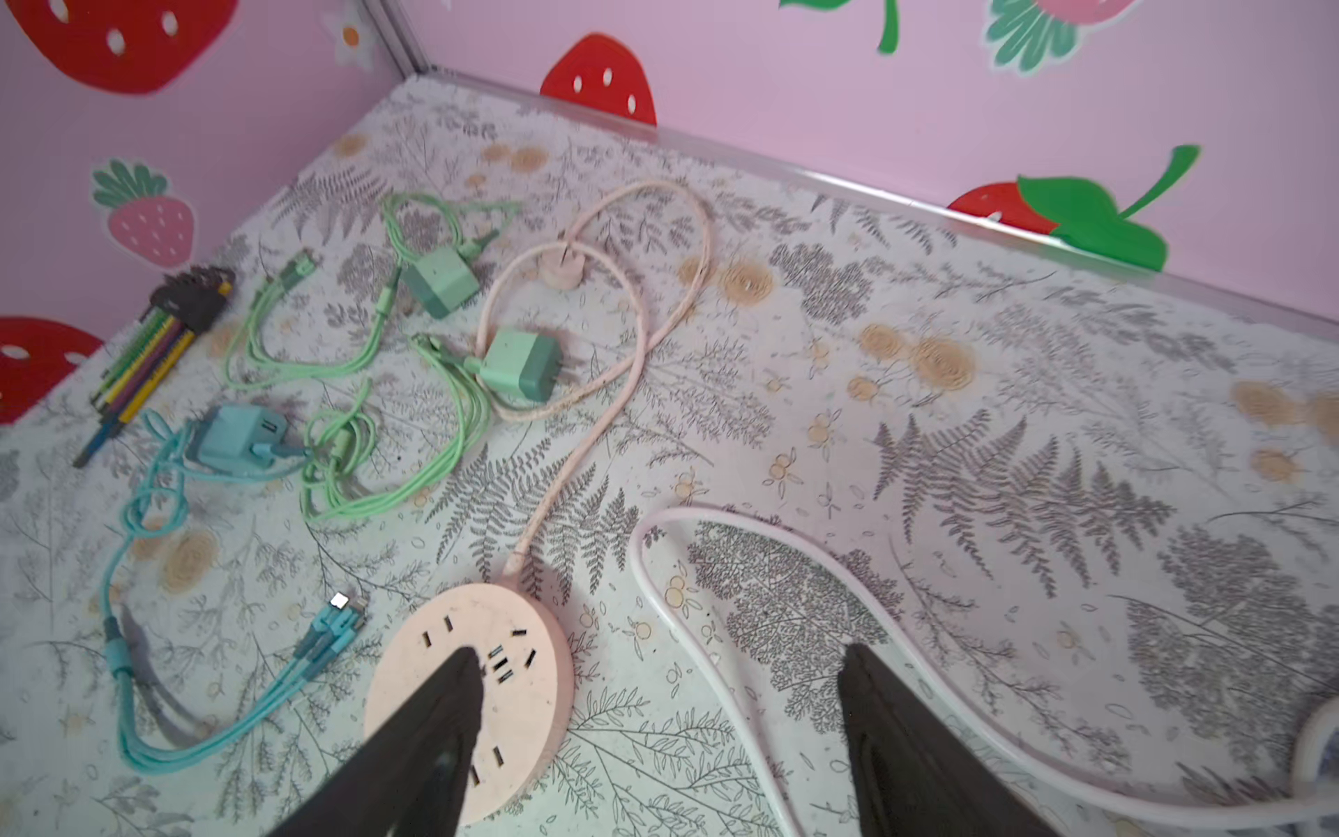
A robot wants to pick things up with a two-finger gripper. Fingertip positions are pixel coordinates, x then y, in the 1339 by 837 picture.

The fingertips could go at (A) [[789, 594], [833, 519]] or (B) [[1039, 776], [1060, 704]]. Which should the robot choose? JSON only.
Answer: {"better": "A", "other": "slips"}

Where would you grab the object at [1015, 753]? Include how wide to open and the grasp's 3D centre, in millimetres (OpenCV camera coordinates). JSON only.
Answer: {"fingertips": [[840, 626], [876, 562]], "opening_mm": 40, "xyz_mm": [108, 98, 260]}

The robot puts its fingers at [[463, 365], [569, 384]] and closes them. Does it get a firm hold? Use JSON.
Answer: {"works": false, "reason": "blocked"}

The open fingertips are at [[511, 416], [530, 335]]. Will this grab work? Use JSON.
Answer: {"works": true}

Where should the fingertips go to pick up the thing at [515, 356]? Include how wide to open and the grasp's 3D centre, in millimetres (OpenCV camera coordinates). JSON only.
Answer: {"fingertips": [[483, 407], [574, 341]], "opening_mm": 79, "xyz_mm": [-97, -21, 347]}

